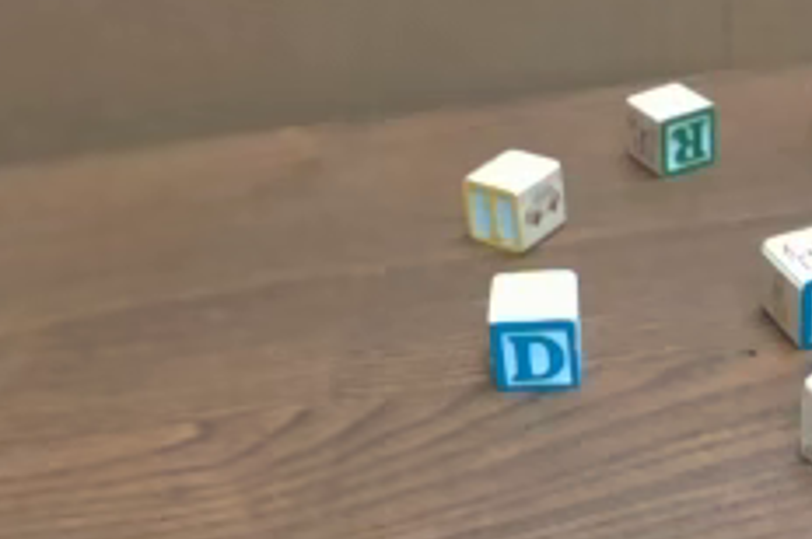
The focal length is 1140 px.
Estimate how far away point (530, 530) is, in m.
0.336
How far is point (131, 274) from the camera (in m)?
0.496
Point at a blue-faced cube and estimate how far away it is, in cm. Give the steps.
Pixel: (533, 299)
Endpoints: (535, 274), (535, 390)
Size in the image = 390 - 274 = 116 px
True size ≈ 4.0 cm
Distance = focal length * true size / size in the image = 1140 * 4.0 / 116 = 39.3 cm
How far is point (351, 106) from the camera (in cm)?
64.0
